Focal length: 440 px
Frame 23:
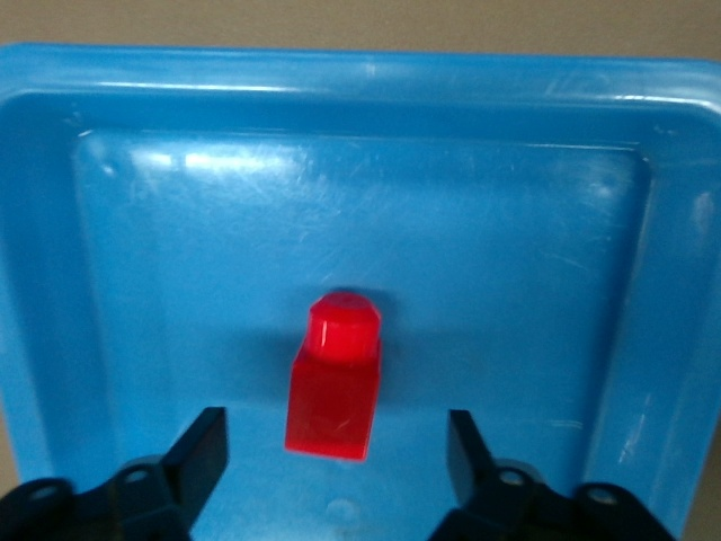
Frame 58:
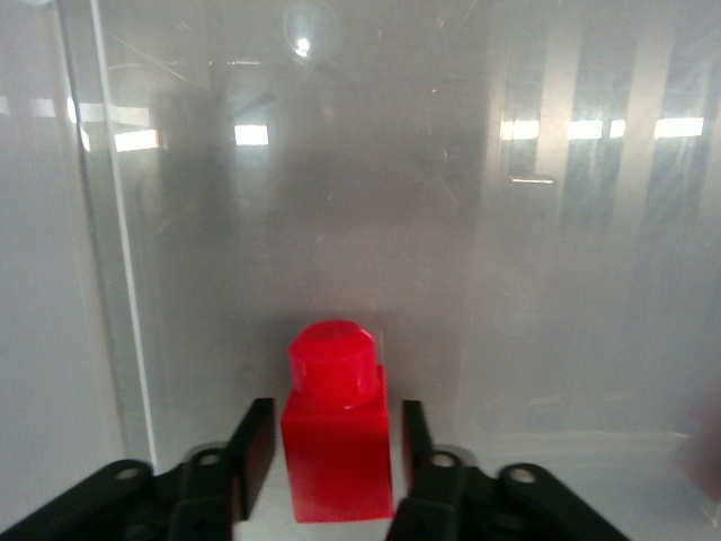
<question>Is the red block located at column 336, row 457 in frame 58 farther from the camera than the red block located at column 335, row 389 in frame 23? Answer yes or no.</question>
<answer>No</answer>
